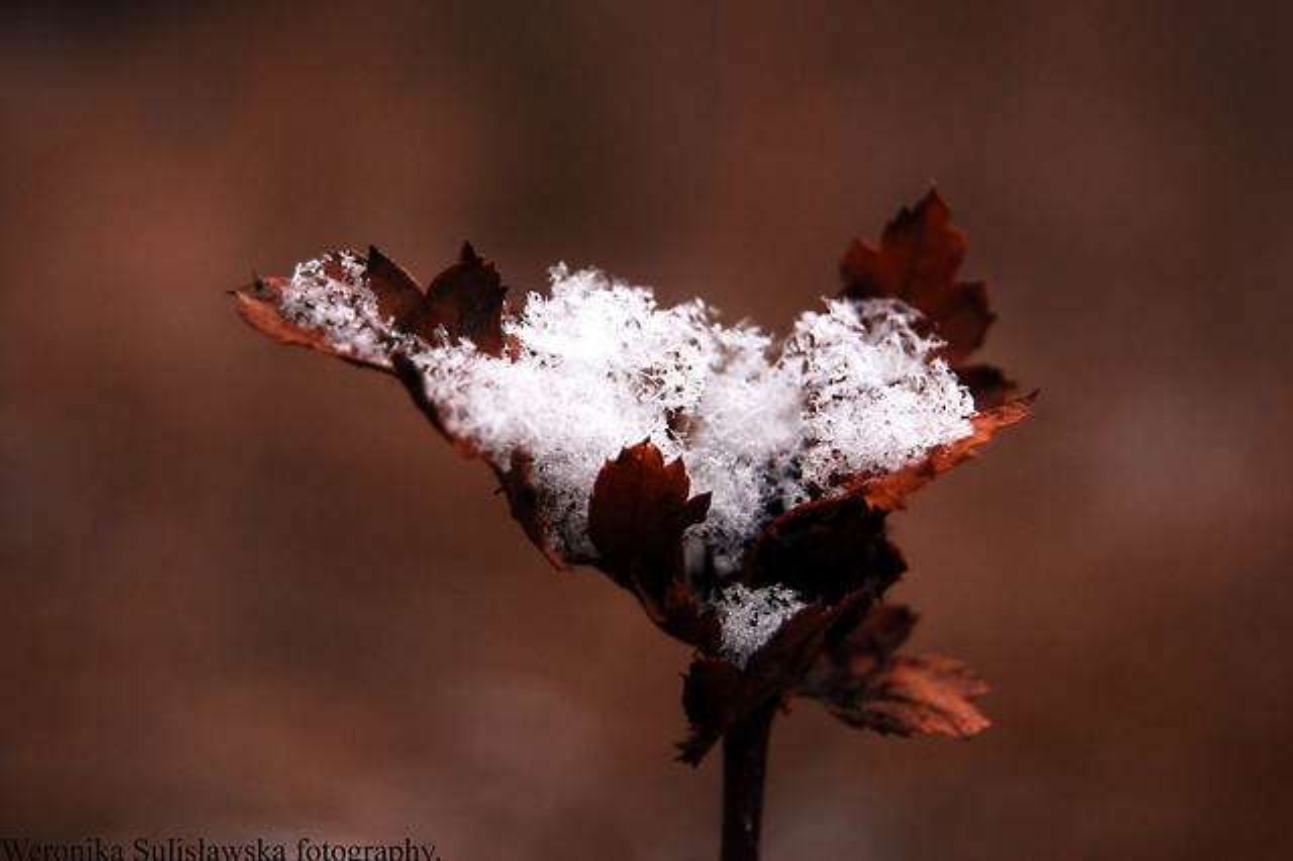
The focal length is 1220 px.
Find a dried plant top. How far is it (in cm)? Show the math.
Position in the image: (691, 433)
Opposite edges: (243, 312), (922, 482)
Size in the image = sqrt((922 - 243)**2 + (482 - 312)**2) = 700 px
Physical size ~ 2.4 cm
Distance = focal length * physical size / size in the image = 1220 * 2.4 / 700 = 4.2 cm
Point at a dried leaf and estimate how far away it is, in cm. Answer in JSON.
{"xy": [930, 288], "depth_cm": 5.0}
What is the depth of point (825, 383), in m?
0.04
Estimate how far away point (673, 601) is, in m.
0.04
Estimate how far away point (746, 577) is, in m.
0.04
